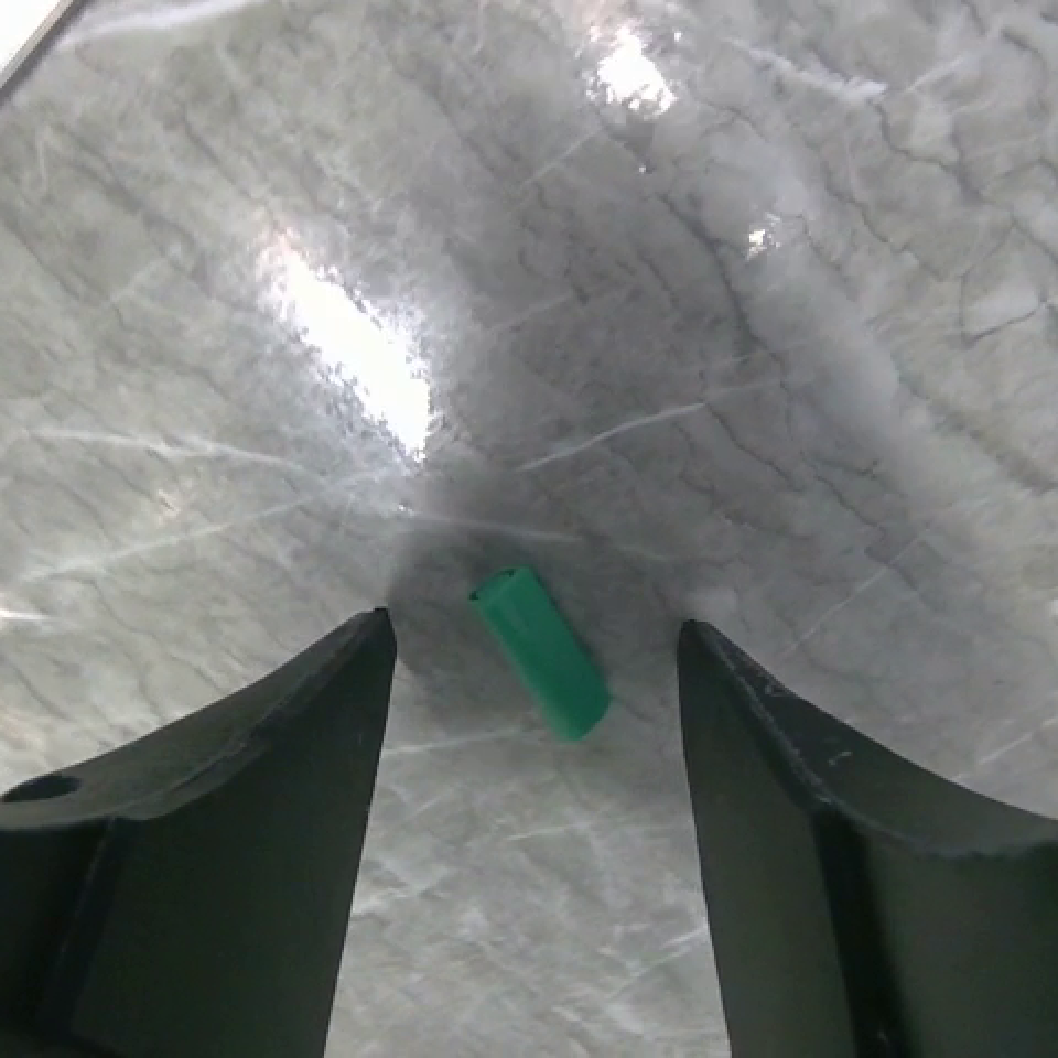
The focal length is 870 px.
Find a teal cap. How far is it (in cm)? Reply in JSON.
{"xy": [552, 660], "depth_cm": 15.1}
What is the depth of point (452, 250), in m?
0.131
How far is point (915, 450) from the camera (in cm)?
13.7
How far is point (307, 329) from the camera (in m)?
0.138
